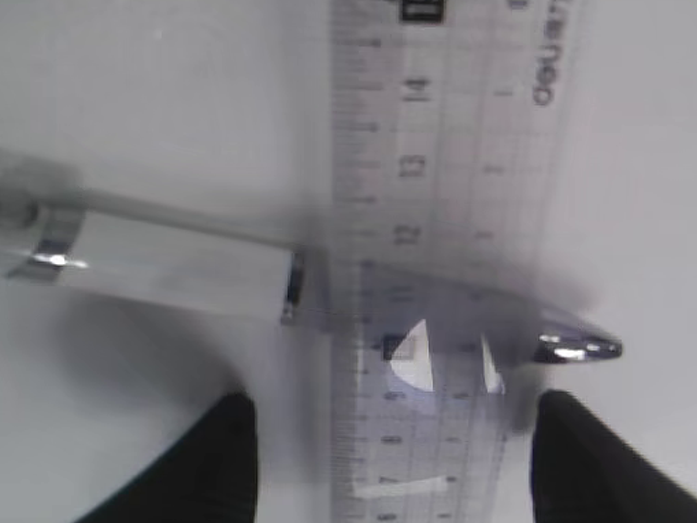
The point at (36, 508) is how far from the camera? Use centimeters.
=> 12.6 centimeters
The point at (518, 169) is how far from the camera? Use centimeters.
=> 9.6 centimeters
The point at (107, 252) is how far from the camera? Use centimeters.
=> 9.6 centimeters
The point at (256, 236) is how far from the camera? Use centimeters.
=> 10.3 centimeters
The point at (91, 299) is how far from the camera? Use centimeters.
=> 10.7 centimeters
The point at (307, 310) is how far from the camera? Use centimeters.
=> 10.1 centimeters
